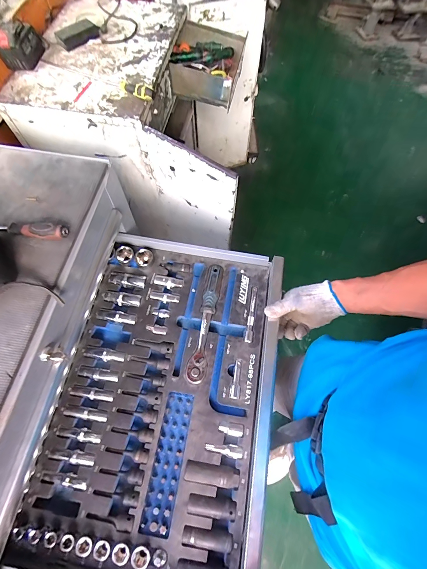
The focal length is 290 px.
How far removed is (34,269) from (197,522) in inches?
18.70

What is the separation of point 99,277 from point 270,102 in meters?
1.944

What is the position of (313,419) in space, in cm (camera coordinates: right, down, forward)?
(14.8, 20.2, 42.9)

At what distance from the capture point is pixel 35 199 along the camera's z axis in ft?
1.610

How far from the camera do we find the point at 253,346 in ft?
1.886

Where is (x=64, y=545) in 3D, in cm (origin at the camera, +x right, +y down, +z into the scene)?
(-22.5, 39.5, 43.5)

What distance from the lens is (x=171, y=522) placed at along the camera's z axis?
45.9 cm

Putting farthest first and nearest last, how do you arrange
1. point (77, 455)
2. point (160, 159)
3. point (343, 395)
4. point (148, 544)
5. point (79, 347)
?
point (160, 159) > point (79, 347) > point (77, 455) > point (148, 544) > point (343, 395)

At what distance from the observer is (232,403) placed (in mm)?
536

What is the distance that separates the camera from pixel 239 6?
98.9cm

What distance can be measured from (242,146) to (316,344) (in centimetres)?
138.1

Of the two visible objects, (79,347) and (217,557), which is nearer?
(217,557)

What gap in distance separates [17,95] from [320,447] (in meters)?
1.041

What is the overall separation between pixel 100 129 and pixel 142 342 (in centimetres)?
59.8

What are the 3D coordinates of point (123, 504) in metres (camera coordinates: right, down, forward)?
(-0.149, 0.362, 0.473)

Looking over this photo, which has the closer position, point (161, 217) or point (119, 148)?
point (119, 148)

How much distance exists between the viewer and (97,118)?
0.757m

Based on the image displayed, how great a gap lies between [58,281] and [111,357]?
19.7cm

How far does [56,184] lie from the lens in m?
0.510

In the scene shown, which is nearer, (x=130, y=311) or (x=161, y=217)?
(x=130, y=311)

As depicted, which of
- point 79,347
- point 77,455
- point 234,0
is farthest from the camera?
point 234,0

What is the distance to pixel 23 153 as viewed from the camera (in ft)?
1.750

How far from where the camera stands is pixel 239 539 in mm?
453
